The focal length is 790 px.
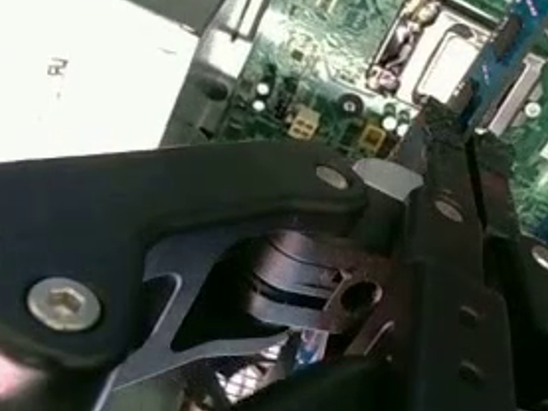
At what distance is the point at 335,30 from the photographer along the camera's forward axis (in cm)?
33.2

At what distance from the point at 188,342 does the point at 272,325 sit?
12mm

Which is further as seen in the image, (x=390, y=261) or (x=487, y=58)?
(x=487, y=58)

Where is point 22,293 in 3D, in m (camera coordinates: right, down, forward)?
(-0.023, 0.008, 0.075)

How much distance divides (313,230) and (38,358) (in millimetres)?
47

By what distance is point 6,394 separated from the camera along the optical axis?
0.07 metres

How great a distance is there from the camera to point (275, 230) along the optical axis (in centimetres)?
10.5

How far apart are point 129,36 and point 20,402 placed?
13.7 cm

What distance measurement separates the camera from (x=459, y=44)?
321 millimetres

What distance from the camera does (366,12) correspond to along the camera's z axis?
326mm

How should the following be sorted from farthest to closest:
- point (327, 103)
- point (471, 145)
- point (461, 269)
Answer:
1. point (327, 103)
2. point (471, 145)
3. point (461, 269)

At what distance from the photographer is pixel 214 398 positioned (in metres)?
0.27

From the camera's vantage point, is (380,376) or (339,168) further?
(339,168)

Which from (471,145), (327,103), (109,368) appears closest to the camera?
(109,368)

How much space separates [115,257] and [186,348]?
24 millimetres

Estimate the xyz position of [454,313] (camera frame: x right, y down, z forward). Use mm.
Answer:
(21, 13, 90)

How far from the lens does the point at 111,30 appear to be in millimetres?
195

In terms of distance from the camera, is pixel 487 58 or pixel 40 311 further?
pixel 487 58

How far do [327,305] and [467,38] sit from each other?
235 mm

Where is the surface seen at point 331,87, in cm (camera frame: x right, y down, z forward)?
(2.6, -5.2, 34.6)

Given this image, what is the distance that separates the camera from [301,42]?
33.7 cm

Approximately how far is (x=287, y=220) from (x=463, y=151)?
6.0cm

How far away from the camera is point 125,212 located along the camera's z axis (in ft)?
0.30
